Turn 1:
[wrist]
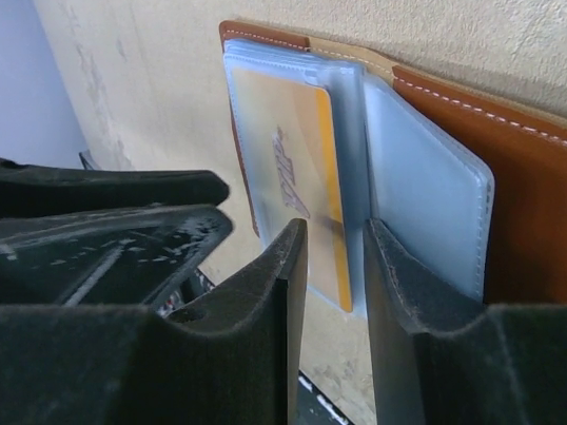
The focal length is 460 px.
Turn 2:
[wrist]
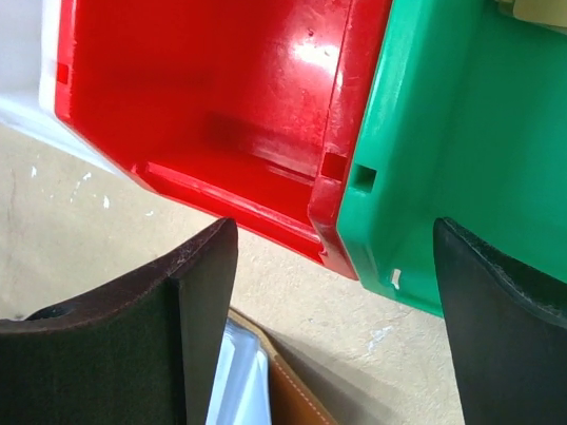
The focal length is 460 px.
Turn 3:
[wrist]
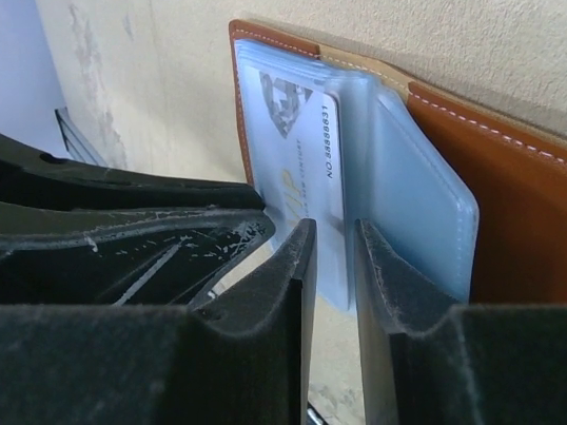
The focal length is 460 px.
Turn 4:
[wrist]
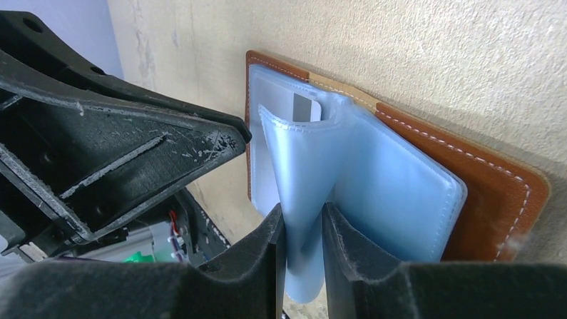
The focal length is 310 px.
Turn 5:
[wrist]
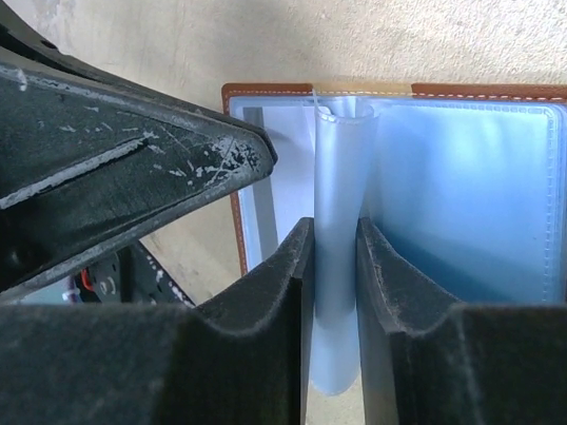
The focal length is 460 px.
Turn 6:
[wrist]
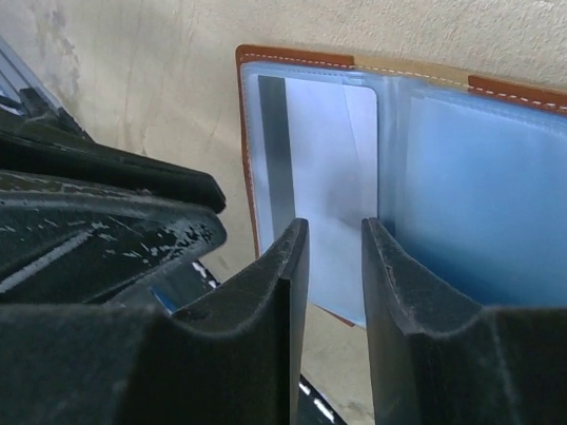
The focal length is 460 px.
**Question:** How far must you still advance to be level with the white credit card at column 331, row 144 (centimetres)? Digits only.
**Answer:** 2.3

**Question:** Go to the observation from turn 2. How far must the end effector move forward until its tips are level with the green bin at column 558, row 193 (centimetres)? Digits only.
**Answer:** 2.4

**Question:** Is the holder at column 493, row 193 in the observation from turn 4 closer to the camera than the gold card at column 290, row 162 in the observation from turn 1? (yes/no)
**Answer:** Yes.

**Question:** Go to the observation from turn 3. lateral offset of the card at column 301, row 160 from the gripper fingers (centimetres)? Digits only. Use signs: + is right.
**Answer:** -1.1

